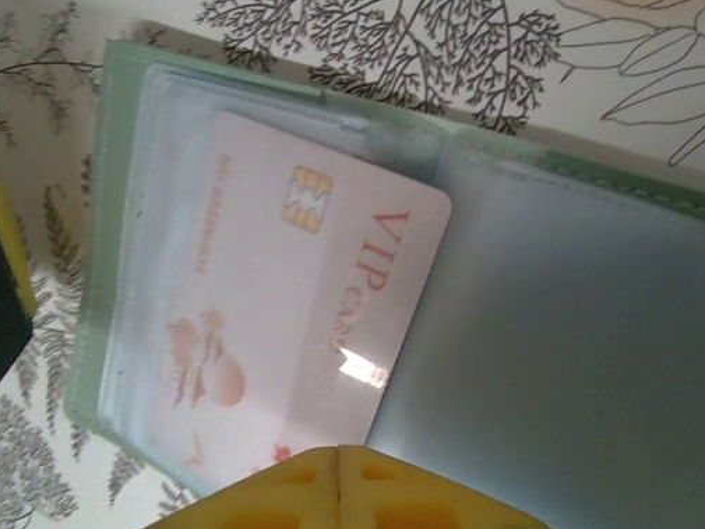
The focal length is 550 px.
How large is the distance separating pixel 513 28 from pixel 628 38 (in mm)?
19

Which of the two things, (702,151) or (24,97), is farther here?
(24,97)

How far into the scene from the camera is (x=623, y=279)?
0.093 meters

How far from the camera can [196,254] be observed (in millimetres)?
131

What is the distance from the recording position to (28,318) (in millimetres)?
125

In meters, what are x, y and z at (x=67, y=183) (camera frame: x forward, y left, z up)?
(0.150, 0.081, 0.023)

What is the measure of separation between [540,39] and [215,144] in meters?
0.071

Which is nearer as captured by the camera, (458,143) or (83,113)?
(458,143)

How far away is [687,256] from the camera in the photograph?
0.088 m

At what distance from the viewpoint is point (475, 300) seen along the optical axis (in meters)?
0.104

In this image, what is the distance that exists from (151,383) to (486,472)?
0.089 m

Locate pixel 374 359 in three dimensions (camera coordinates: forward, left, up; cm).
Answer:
(11.3, -0.4, -2.0)

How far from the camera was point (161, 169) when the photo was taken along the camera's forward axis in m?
0.133

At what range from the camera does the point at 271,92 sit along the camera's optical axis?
11.7cm

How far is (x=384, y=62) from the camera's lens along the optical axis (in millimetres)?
106

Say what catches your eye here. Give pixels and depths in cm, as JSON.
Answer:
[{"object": "card holder", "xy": [606, 349], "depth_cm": 9.5}]

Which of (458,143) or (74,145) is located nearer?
(458,143)
